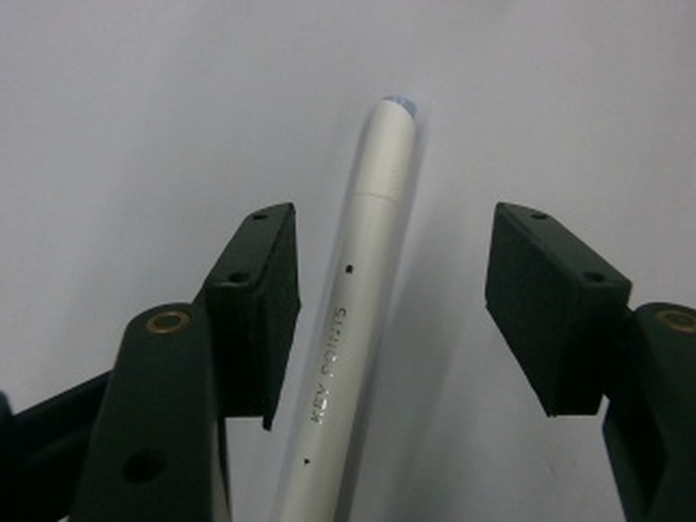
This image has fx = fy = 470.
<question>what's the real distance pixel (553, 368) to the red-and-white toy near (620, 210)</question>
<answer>I can't spot any red-and-white toy.</answer>
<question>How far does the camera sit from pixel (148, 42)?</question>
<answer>approximately 15.0cm</answer>
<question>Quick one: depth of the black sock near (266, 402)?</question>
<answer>I can't spot any black sock.</answer>
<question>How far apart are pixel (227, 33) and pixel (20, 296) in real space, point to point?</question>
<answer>approximately 10.2cm</answer>
